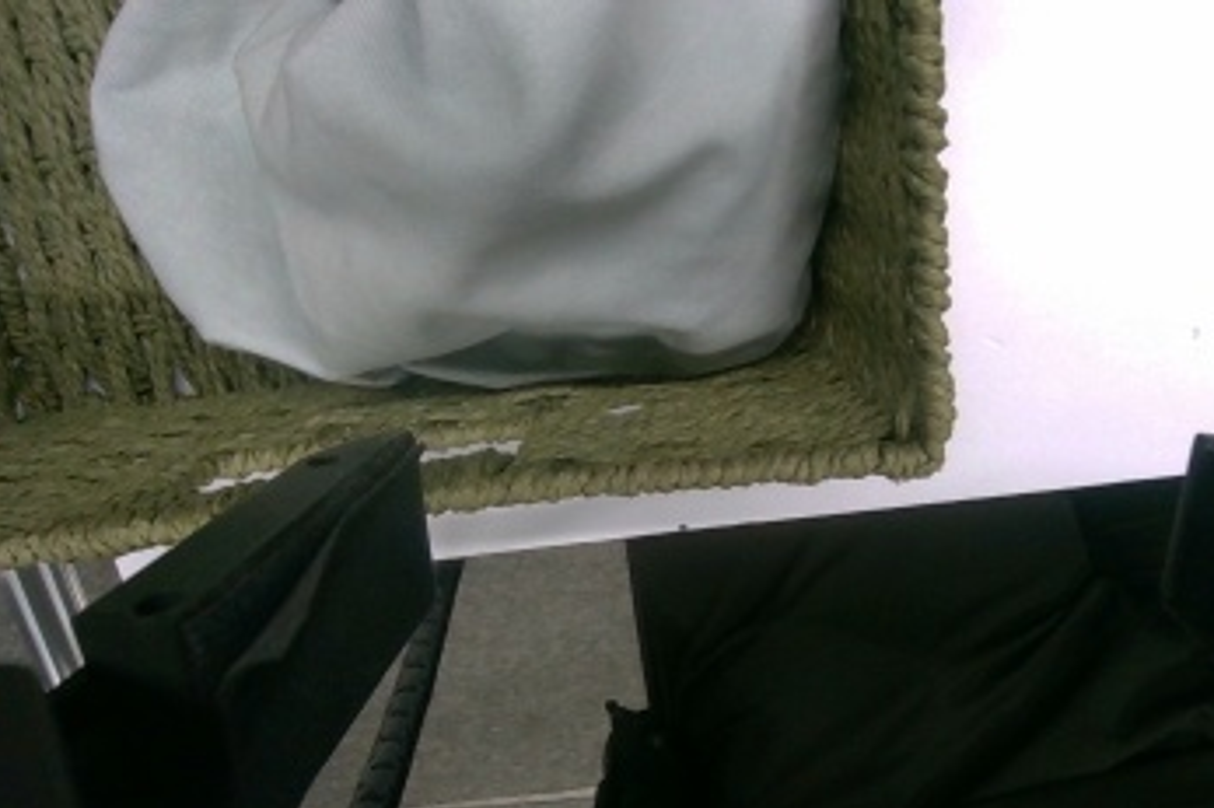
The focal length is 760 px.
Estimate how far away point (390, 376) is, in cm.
20.0
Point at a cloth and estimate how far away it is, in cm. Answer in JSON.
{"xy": [470, 190], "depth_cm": 11.9}
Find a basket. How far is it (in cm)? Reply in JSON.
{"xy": [134, 414], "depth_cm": 22.9}
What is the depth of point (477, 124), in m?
0.113
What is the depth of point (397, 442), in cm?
8.8
